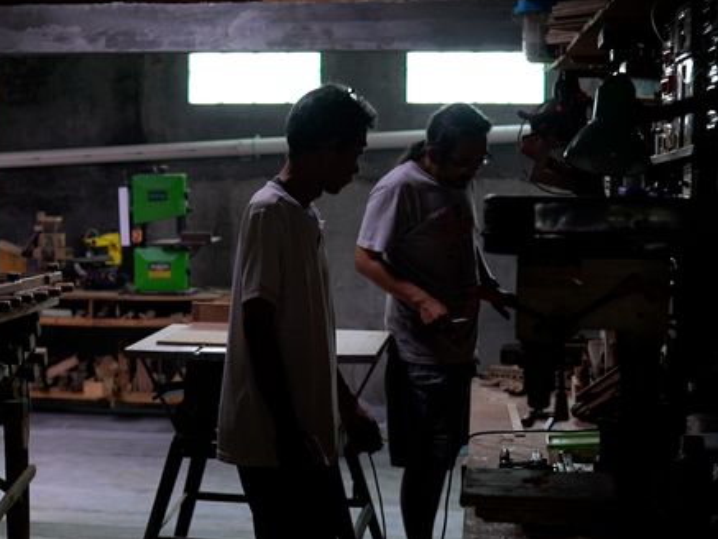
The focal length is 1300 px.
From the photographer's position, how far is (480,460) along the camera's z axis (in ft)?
12.9

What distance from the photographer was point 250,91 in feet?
30.3

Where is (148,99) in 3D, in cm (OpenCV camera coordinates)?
(-151, -122, 927)

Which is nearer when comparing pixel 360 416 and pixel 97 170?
pixel 360 416

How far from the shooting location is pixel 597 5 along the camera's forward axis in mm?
4276

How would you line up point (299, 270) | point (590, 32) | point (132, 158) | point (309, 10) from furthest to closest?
point (132, 158)
point (309, 10)
point (590, 32)
point (299, 270)

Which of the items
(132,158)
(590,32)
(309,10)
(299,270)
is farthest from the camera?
(132,158)

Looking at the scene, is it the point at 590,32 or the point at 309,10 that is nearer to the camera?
the point at 590,32

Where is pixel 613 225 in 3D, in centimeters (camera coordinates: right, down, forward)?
(41, -7, 215)

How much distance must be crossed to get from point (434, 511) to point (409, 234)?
40.1 inches

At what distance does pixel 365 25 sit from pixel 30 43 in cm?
146

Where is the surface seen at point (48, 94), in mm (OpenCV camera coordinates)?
(-2257, -1276, 9329)

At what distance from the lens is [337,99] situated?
3243mm

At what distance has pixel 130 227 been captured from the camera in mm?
8955

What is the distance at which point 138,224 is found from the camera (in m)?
8.99

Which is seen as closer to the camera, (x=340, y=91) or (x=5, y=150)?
(x=340, y=91)

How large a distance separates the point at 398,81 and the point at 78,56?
232 cm

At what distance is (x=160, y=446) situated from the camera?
793 centimetres

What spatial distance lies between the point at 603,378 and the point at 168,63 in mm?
5742

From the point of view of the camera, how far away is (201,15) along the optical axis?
5.49 meters

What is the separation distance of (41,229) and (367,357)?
5143mm

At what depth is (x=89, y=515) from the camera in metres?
6.15

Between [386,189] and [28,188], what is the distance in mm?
5416
